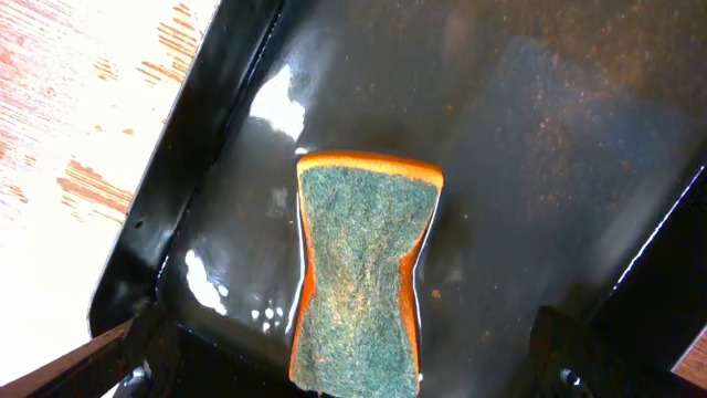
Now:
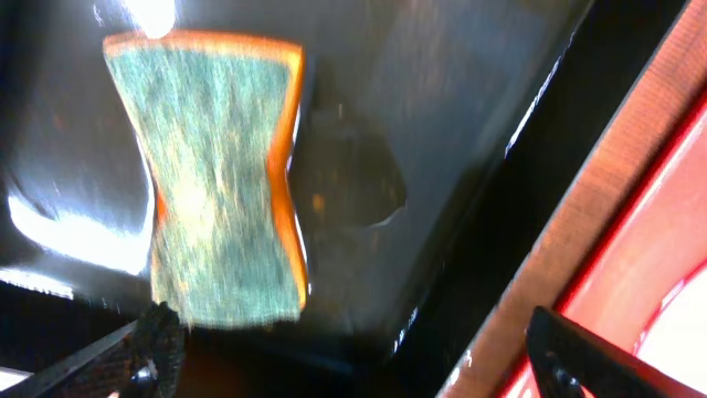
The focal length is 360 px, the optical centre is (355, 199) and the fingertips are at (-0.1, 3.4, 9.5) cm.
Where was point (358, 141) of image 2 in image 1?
[479, 246]
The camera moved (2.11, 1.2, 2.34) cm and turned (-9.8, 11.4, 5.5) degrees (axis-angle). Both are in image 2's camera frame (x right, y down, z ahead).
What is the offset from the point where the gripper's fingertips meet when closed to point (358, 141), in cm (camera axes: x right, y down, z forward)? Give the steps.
In image 1: (479, 246)
Lens distortion: small
Corrected for the turn = (479, 246) rotated by (9.8, -11.4, -5.5) degrees = (403, 175)
Disparity in x = 403 - 358 = 45 px
Pixels from centre = 403 - 355 = 48 px
Depth = (focal length * move right - pixels from centre * move ahead) / disparity = (360 * 2.11 - 48 * 2.34) / 45 = (759.6 - 112.32) / 45 = 647.28 / 45 = 14.4 cm
Right of the camera = (x - centre x) * depth / focal length = (358 - 355) * 14.4 / 360 = 0.1 cm
Down from the camera = (y - centre y) * depth / focal length = (141 - 199) * 14.4 / 360 = -2.3 cm
From the fingertips = (right, down, depth) - fingertips = (0.1, -2.3, 14.4) - (-0.1, 3.4, 9.5) = (0.2, -5.7, 4.9) cm
Would the fingertips close on that exact spot? no
